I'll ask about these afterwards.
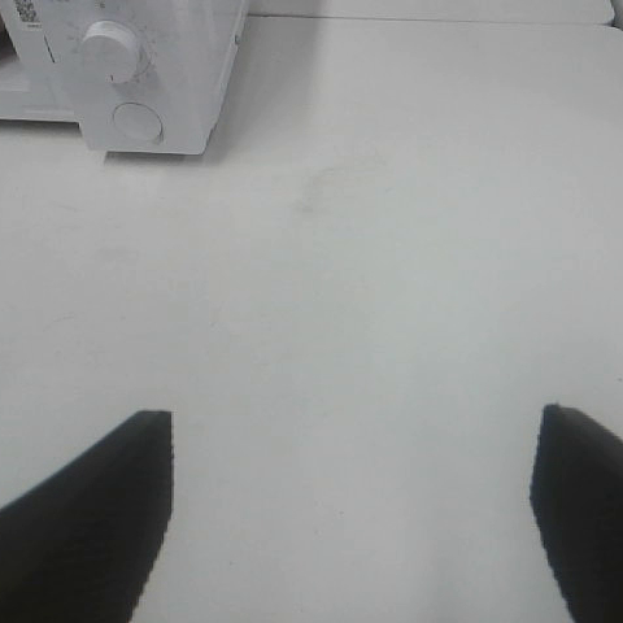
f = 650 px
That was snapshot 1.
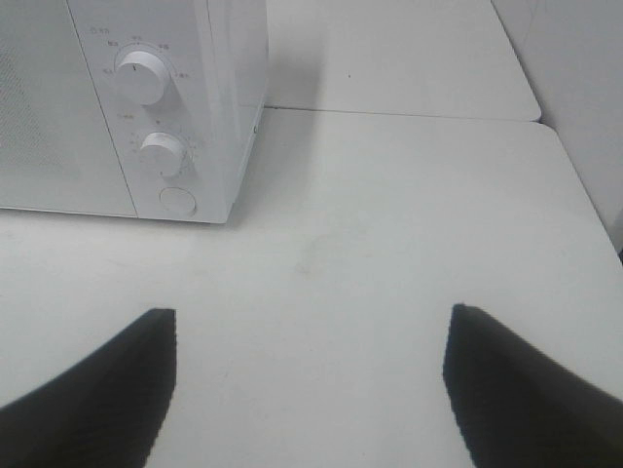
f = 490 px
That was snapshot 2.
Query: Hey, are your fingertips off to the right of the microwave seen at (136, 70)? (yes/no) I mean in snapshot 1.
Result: Yes
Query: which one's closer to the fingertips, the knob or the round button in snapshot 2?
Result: knob
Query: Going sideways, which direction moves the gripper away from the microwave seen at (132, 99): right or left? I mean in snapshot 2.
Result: right
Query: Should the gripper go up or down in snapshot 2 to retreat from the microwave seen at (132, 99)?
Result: down
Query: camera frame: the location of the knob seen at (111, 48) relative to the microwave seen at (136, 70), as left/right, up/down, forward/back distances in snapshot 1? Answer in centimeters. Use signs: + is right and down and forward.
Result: [-0.7, -0.5, -2.8]
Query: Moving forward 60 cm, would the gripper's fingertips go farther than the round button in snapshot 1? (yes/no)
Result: Yes
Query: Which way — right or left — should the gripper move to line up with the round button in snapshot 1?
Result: left
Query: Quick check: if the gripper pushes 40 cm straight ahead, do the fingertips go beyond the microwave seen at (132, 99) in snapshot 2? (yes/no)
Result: Yes
